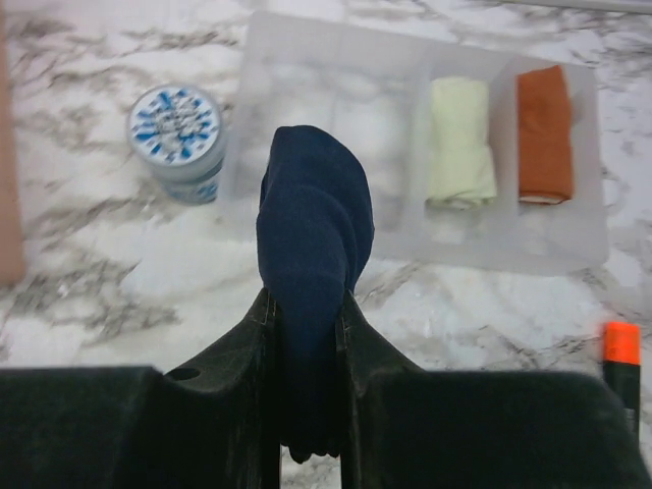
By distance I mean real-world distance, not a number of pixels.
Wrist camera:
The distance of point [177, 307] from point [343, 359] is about 25.4 cm.
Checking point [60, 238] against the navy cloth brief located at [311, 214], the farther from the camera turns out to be point [60, 238].
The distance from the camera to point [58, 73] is 33.8 cm.
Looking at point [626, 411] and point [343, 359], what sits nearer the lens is point [343, 359].
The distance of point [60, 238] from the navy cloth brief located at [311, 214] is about 27.0 cm.
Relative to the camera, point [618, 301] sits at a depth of 34.9 cm.
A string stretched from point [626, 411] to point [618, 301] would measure 9.3 cm.
